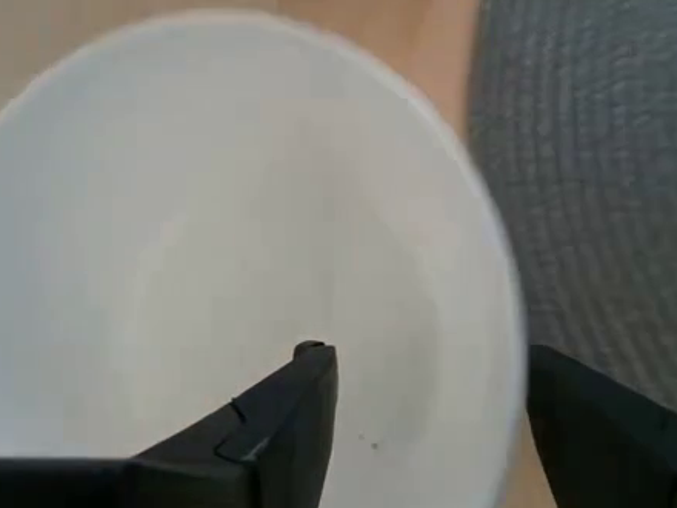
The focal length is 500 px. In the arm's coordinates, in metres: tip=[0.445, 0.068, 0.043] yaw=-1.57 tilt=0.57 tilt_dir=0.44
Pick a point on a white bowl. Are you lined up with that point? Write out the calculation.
White bowl: at (217, 205)
Going straight down, the gripper lands at: (461, 366)
Error right in the image ≈ -0.077 m
Error up in the image ≈ 0.053 m
Image right, in the arm's axes = (cos(yaw), sin(yaw)) = (cos(-1.57), sin(-1.57)) = (0.001, -1.000)
Image up, in the arm's axes = (-sin(yaw), cos(yaw)) = (1.000, 0.001)
Move = error right × image right + error up × image up = -0.077 × (0.001, -1.000) + 0.053 × (1.000, 0.001) = (0.053, 0.077) m
Target = tip + move = (0.445, 0.068) + (0.053, 0.077) = (0.498, 0.145) m
Length of the move = √(0.053² + 0.077²) = 0.093 m
Lined up (within 0.02 m)? 0.093 ≥ 0.02, so no
